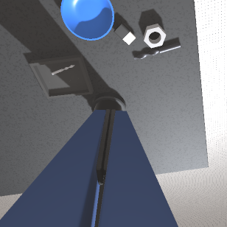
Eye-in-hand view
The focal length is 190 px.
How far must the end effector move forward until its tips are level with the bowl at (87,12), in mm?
295mm
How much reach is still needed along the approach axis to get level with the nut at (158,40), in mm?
288mm
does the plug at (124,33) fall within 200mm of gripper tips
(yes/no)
no
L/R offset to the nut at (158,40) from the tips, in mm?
right 61mm
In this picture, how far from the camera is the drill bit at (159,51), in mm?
397mm
